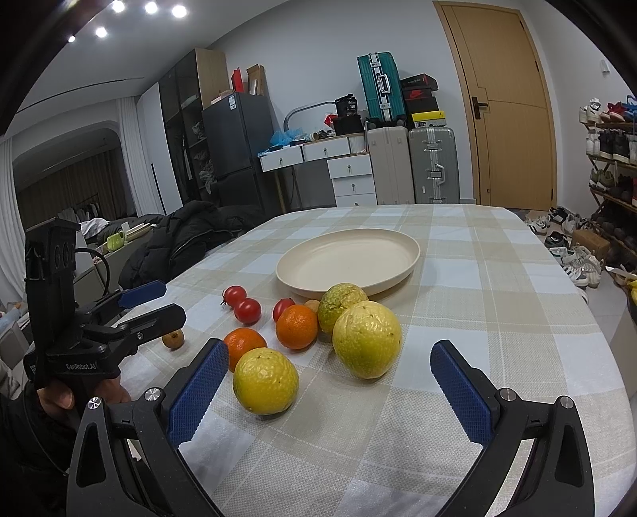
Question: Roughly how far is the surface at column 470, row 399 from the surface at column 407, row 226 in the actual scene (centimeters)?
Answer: 46

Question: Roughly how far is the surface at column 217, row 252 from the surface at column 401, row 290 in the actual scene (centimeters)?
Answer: 48

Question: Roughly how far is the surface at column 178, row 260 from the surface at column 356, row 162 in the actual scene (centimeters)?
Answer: 155

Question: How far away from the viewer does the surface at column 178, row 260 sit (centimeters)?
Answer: 76

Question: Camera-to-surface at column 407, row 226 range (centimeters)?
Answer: 49

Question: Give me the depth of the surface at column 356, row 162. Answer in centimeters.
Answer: 181

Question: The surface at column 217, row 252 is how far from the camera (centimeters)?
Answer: 57

